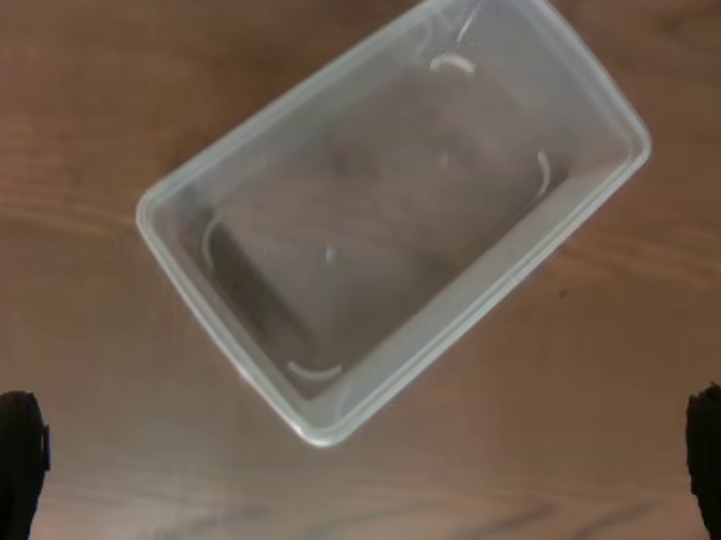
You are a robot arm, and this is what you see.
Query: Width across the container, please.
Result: approximately 18.4 cm
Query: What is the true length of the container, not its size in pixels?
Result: approximately 31.8 cm
